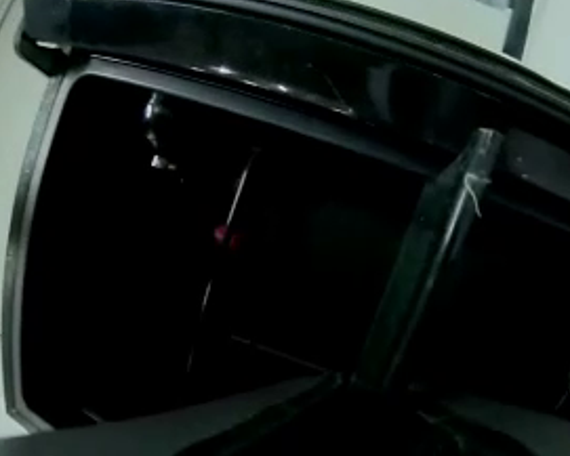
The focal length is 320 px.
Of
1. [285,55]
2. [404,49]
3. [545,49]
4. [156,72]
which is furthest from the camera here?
[545,49]

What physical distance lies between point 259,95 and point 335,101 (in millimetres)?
51

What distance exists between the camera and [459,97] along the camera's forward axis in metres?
0.133

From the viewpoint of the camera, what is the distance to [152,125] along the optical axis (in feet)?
0.864

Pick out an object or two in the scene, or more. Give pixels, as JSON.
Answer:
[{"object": "shelf", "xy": [430, 257]}]

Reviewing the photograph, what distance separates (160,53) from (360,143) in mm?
136

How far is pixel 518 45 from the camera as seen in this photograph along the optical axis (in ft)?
2.586

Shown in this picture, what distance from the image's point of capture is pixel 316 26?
0.143 m

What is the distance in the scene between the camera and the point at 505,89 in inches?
4.77

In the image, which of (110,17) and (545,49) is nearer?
(110,17)

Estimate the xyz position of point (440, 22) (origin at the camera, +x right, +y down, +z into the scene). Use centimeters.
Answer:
(43.8, -63.5, 77.8)

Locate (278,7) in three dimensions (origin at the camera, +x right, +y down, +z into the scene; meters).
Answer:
(-0.008, -0.112, 0.146)

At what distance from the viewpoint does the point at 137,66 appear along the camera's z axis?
218mm

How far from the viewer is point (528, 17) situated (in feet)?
2.559

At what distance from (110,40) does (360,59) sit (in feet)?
0.544

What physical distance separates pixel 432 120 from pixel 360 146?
0.051m

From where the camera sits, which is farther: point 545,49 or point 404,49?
point 545,49

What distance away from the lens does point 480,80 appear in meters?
0.124
